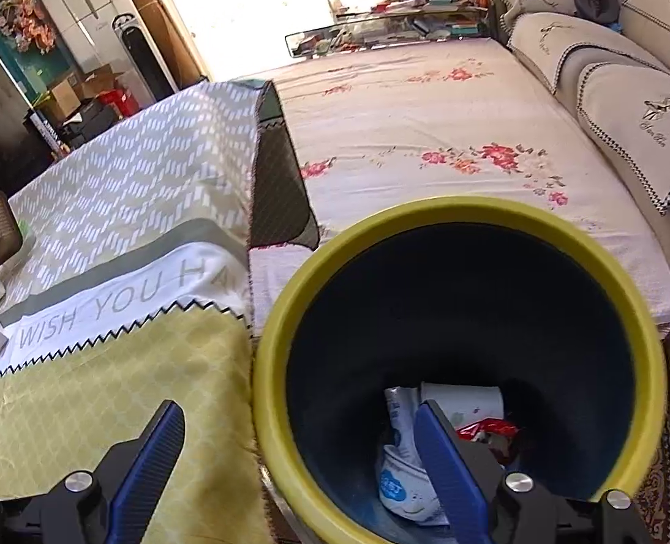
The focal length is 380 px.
> Straight-line distance, point <480, 216> to the point near <424, 125>? [centimeters]
Around 112 cm.
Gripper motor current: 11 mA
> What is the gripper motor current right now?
11 mA
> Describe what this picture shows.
A gripper is held over a dark bin with a yellow rim and some rubbish inside, in a room with a patterned cloth, a flowered cloth and a cream sofa.
> Not the pixel distance, the real one: how far is the point near <467, 400> from the yellow-rimmed dark bin near <265, 400>? [centimeters]
I'd say 24 cm.
> Please tell me the depth of point <195, 63> as seen from the camera. [centimeters]
Roughly 232 cm.
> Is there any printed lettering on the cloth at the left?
Yes, there is.
